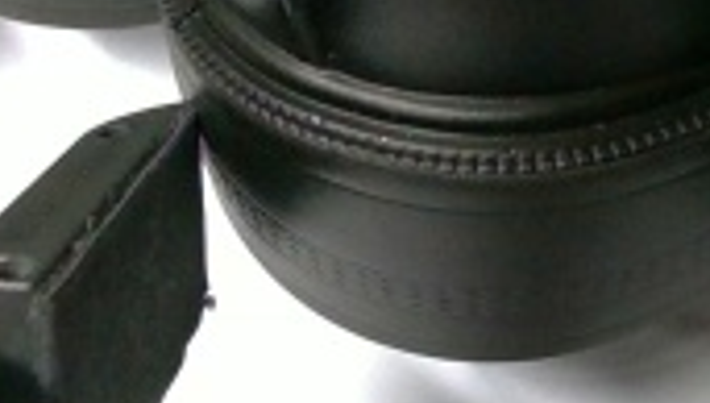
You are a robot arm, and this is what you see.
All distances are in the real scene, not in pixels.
**Please determine how far apart point (674, 222) and point (296, 321) are. Reply in plain English.**
About 3.0 inches.

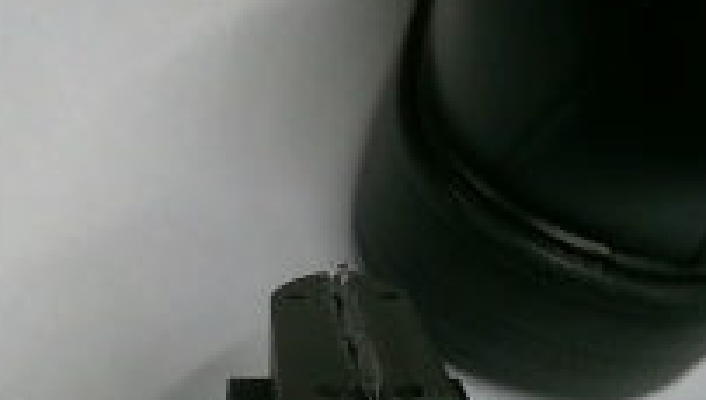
**Please determine how far apart point (464, 168) and point (502, 33) are. Reply in plain English.**
About 1.0 inches.

